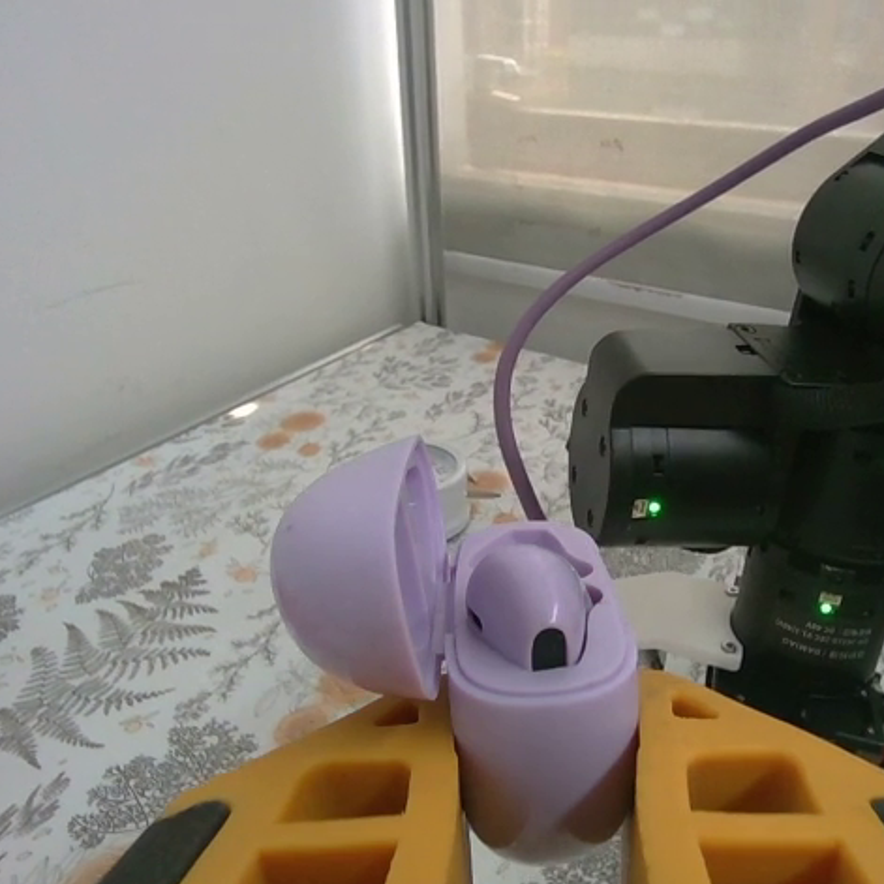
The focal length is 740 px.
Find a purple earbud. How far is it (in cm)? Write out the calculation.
Position in the image: (526, 594)
Opposite edges: (466, 597), (585, 614)
Size in pixels = sqrt((585 - 466)^2 + (614 - 597)^2) = 120 px
Real size ≈ 1.3 cm
Depth = focal length * real size / size in pixels = 740 * 1.3 / 120 = 8.0 cm
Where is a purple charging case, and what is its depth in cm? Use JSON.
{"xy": [372, 597], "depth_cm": 6.8}
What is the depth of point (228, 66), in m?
0.677
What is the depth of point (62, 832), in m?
0.341
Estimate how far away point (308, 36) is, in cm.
73.9
